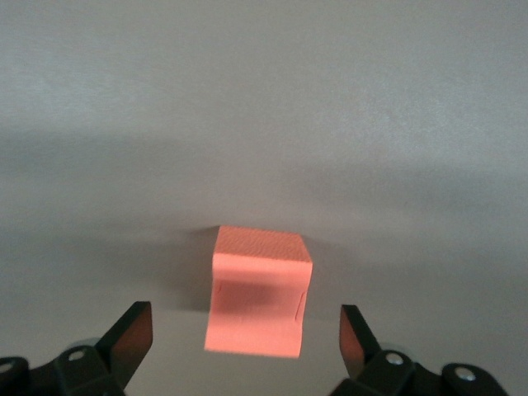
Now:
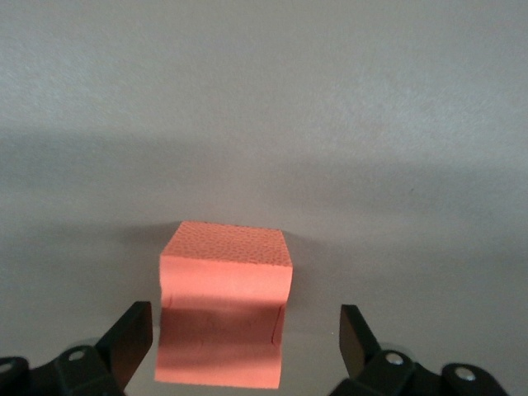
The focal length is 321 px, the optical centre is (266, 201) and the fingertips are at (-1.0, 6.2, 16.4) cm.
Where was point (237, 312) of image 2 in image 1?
[268, 297]
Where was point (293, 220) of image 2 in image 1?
[308, 223]
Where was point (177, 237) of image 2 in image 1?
[220, 239]
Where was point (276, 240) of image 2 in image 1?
[297, 242]
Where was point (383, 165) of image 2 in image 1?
[385, 167]
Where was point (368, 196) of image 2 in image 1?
[373, 198]
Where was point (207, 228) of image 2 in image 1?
[241, 232]
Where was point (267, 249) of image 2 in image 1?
[291, 249]
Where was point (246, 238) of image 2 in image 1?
[273, 240]
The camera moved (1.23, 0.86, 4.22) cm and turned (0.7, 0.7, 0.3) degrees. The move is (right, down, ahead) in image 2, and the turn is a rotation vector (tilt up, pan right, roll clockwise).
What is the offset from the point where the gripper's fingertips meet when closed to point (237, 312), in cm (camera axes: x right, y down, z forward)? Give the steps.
Match in image 1: (268, 297)
Lens distortion: small
Corrected for the turn = (268, 297) rotated by (-0.7, -0.7, -0.3) degrees = (265, 301)
Disparity in x = 265 - 237 = 28 px
Pixels from centre = 265 - 266 = -1 px
Depth = (focal length · move right - pixels from centre · move ahead) / disparity = (321 · 1.23 - (-1) · 4.22) / 28 = (394.83 - (-4.22)) / 28 = 399.05 / 28 = 14.3 cm
Right of the camera = (x - centre x) · depth / focal length = (237 - 266) · 14.3 / 321 = -1.3 cm
Down from the camera = (y - centre y) · depth / focal length = (312 - 201) · 14.3 / 321 = 4.9 cm
From the fingertips = (right, down, depth) - fingertips = (-1.3, 4.9, 14.3) - (-1.0, 6.2, 16.4) = (-0.3, -1.3, -2.1) cm
Would the fingertips close on that exact spot? maybe
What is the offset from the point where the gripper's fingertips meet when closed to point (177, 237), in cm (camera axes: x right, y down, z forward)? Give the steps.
Match in image 1: (220, 239)
Lens distortion: small
Corrected for the turn = (220, 239) rotated by (-0.7, -0.7, -0.3) degrees = (216, 243)
Disparity in x = 216 - 177 = 39 px
Pixels from centre = 216 - 266 = -50 px
Depth = (focal length · move right - pixels from centre · move ahead) / disparity = (321 · 1.23 - (-50) · 4.22) / 39 = (394.83 - (-211)) / 39 = 605.83 / 39 = 15.5 cm
Right of the camera = (x - centre x) · depth / focal length = (177 - 266) · 15.5 / 321 = -4.3 cm
Down from the camera = (y - centre y) · depth / focal length = (237 - 201) · 15.5 / 321 = 1.7 cm
From the fingertips = (right, down, depth) - fingertips = (-4.3, 1.7, 15.5) - (-1.0, 6.2, 16.4) = (-3.3, -4.5, -0.9) cm
Would the fingertips close on that exact spot? no
